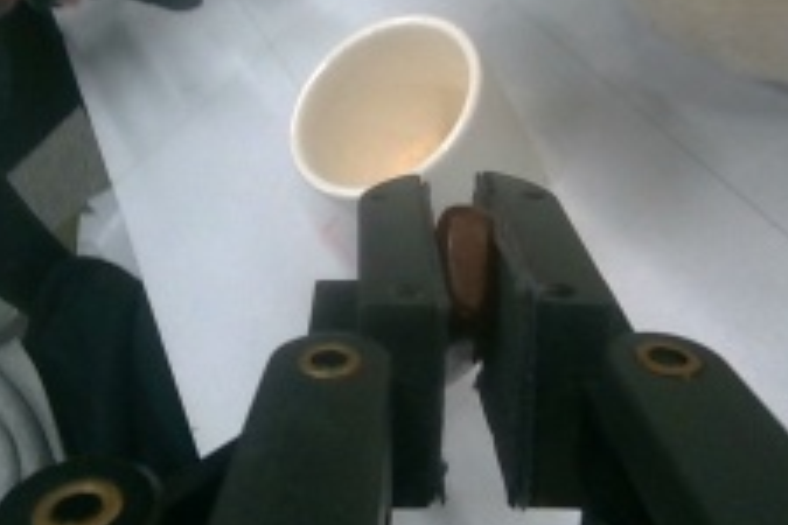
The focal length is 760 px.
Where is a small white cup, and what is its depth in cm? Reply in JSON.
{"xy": [404, 113], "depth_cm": 26.3}
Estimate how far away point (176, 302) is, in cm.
32.3
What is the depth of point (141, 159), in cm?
38.2
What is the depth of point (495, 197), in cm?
11.1
